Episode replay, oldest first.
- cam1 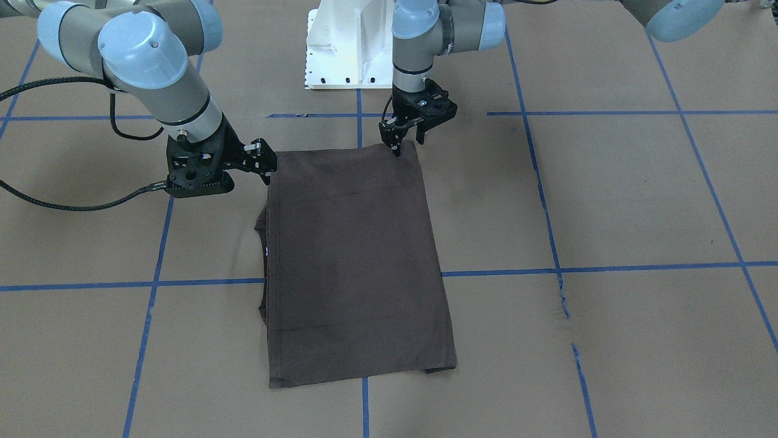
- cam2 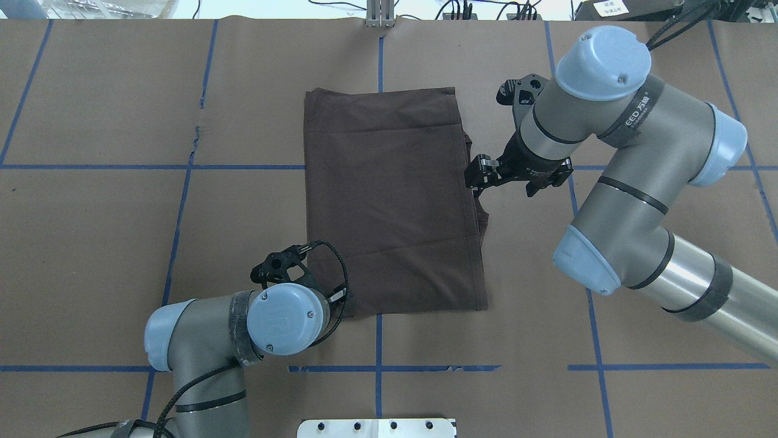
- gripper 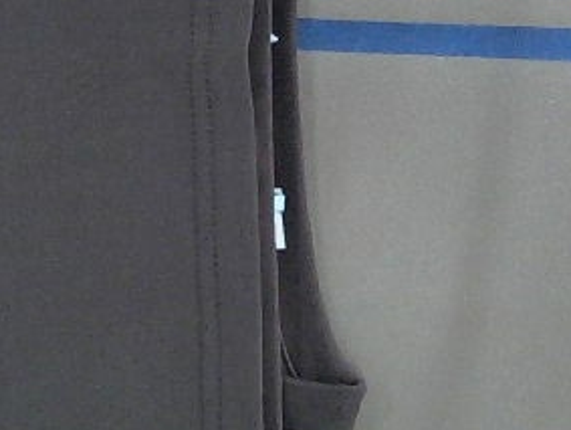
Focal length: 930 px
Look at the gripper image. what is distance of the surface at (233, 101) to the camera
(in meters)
Approximately 0.283 m
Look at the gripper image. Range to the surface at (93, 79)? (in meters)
Approximately 0.287 m
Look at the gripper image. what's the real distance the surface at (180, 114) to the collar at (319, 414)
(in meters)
Approximately 0.102 m
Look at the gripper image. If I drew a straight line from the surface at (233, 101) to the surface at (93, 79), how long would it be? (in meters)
Approximately 0.045 m
